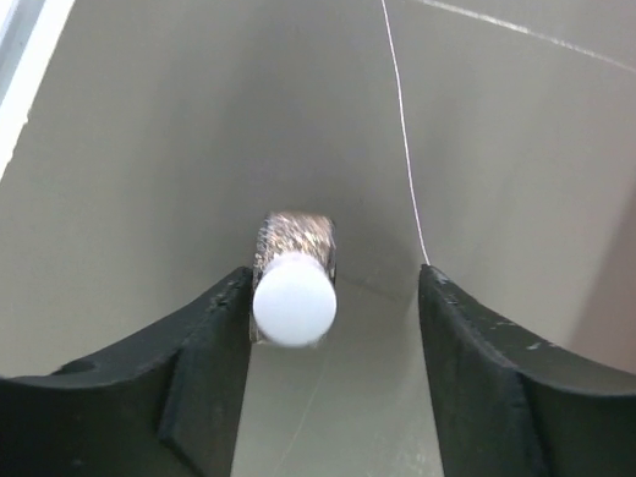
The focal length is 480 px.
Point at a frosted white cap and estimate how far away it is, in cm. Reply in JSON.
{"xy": [295, 301], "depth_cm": 11.2}
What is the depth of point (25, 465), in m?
0.048
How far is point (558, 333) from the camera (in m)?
0.160
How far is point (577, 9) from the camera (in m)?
0.161
